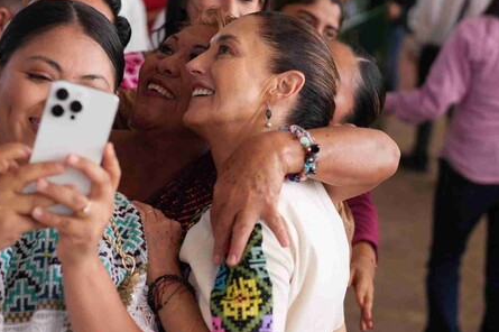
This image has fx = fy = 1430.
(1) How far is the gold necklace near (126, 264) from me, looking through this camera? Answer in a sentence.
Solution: It's 1.94 m away.
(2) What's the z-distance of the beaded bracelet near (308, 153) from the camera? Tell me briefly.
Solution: Close to 1.98 m.
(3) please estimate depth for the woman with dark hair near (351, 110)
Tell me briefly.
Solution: 2.44 m.
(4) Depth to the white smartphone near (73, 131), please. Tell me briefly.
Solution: 1.66 m from the camera.
